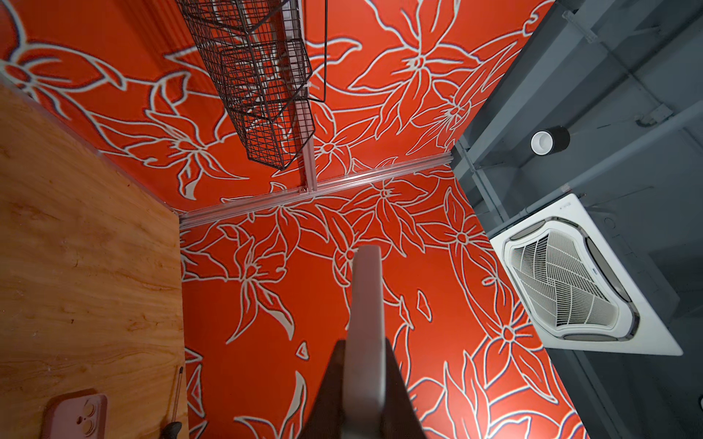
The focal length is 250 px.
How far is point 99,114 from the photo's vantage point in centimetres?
42.6

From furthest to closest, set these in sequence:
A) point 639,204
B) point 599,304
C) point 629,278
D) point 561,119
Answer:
point 561,119
point 639,204
point 599,304
point 629,278

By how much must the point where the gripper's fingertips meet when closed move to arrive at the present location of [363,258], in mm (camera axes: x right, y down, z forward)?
(3, -33, 3)

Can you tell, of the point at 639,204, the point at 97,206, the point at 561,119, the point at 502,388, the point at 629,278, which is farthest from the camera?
the point at 561,119

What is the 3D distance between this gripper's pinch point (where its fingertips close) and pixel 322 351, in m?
0.663

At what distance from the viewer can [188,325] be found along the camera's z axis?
0.666 m

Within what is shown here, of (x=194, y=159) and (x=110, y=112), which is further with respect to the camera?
(x=194, y=159)

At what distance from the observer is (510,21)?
520 mm

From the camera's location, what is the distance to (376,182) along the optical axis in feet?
2.946

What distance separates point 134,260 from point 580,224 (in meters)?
2.213

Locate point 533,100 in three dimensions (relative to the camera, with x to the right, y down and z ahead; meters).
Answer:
(1.524, -0.894, 2.135)

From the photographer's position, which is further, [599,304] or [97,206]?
[599,304]

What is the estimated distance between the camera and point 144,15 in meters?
0.339

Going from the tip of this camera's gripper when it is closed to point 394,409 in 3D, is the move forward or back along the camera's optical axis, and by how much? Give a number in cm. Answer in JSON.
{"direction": "back", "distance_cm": 3.1}

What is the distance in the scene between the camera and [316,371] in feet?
2.146

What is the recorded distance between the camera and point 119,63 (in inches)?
14.77

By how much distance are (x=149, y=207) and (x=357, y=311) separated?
2.243 feet

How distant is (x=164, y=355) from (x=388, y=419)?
2.085 ft

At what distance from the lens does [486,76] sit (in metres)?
0.646

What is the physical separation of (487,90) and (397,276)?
568mm

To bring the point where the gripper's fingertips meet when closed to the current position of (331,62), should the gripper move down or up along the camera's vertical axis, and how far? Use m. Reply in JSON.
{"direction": "up", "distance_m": 0.321}

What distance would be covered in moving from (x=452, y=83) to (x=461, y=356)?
69.8 cm

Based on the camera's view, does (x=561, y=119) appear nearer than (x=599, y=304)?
No

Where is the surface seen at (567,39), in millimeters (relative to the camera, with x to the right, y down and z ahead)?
(1451, -1110, 1699)

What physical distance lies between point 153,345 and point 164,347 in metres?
0.037

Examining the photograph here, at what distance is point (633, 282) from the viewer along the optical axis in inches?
55.61

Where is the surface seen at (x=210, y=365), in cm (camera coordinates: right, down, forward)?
(-38.0, 37.4, 63.7)
